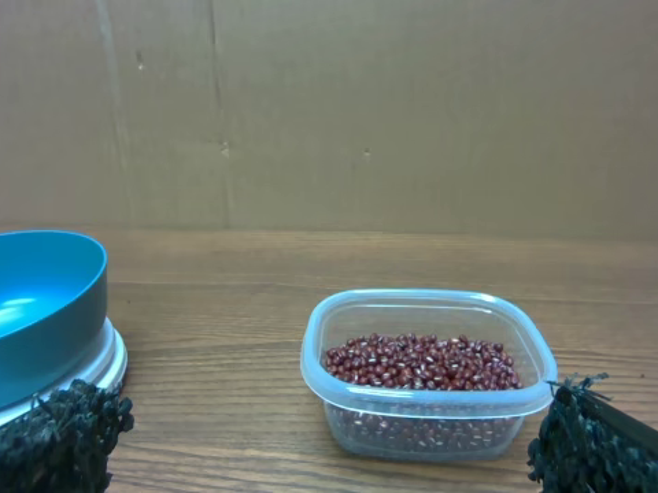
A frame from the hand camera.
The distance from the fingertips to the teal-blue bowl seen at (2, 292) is 39 cm.
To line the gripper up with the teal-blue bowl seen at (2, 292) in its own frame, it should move 28 cm to the left and 12 cm down.
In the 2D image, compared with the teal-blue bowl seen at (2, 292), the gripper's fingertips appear lower.
